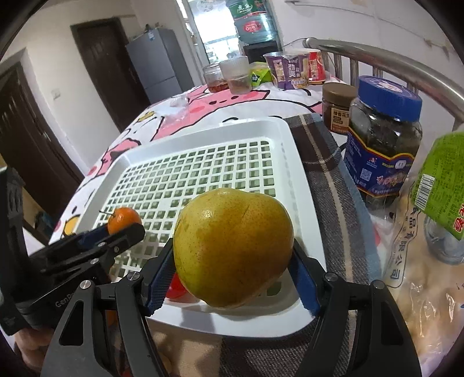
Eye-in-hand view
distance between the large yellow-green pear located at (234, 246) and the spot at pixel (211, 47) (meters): 3.069
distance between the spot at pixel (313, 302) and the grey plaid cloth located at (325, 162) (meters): 0.176
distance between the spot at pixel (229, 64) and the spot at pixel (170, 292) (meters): 0.521
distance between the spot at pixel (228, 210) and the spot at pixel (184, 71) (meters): 2.667
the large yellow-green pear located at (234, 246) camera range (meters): 0.075
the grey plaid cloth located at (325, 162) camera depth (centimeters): 19.4
